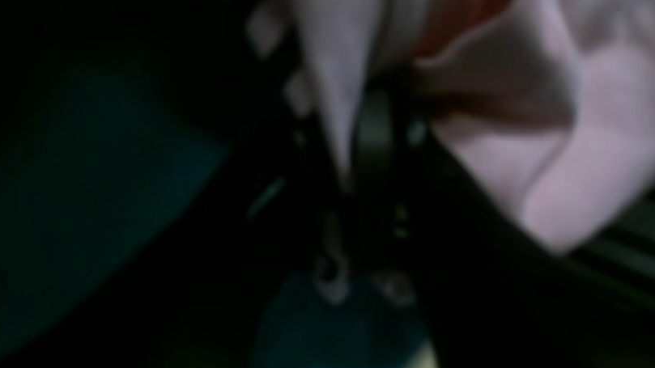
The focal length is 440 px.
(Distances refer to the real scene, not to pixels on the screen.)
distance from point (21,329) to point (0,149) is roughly 43 mm
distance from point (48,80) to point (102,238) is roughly 38 mm
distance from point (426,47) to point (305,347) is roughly 94 mm
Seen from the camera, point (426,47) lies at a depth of 112 mm.
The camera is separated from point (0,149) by 98 mm.
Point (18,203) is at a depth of 102 mm.
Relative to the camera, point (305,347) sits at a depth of 136 mm.
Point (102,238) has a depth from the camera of 109 mm.
